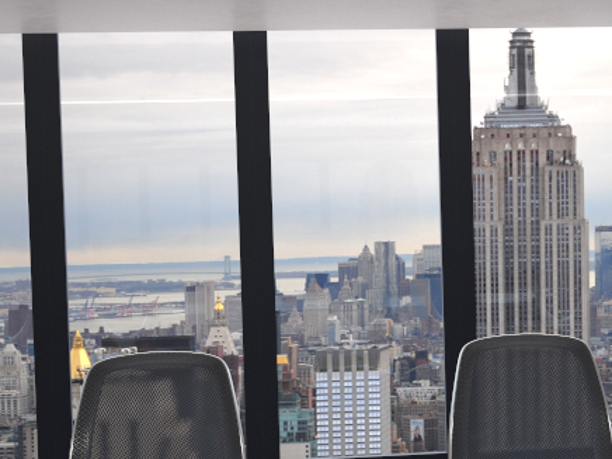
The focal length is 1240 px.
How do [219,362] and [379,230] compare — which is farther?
[379,230]

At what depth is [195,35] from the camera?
23.2 ft

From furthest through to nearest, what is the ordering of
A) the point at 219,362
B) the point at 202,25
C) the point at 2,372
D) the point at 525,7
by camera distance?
the point at 2,372, the point at 202,25, the point at 525,7, the point at 219,362

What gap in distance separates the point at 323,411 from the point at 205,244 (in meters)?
1.16

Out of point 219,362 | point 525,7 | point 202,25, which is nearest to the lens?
point 219,362

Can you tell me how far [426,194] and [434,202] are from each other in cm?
7

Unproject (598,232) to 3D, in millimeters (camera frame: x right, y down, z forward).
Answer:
(1708, 16, 7154)

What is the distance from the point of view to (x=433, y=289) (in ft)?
23.4

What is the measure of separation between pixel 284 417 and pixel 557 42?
8.77ft

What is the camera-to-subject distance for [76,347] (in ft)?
23.2

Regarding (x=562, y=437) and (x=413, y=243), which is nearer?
(x=562, y=437)

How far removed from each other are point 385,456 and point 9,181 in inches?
103

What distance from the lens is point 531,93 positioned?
7132 millimetres

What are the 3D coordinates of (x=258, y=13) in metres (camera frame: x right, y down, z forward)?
(-0.23, -1.07, 6.24)

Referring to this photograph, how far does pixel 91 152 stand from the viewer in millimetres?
7065

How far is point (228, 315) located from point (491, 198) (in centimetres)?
165

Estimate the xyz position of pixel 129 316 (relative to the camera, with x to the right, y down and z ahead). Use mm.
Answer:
(-981, 489, 7088)

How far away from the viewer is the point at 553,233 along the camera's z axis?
7.15 meters

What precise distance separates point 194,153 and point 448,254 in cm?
155

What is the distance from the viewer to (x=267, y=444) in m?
7.11

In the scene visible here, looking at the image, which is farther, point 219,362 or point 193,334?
point 193,334

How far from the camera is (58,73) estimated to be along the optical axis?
23.1 feet

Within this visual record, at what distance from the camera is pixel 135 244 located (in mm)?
7081
